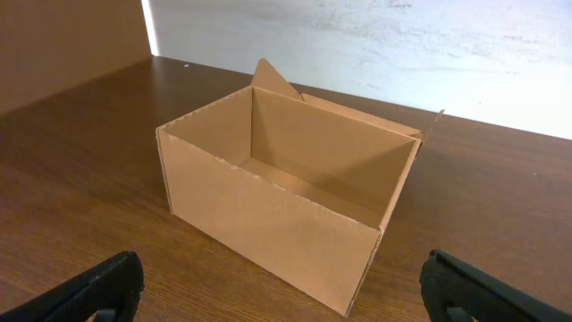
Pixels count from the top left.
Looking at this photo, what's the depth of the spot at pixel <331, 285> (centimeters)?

Estimated at 21.7 cm.

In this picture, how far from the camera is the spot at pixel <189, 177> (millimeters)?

Maybe 248 mm.

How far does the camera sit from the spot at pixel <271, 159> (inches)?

That's 14.6 in.

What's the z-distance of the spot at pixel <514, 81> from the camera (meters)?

Roughly 0.482 m from the viewpoint.

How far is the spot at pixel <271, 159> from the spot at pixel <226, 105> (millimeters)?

approx 99 mm

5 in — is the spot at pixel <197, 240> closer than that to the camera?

no

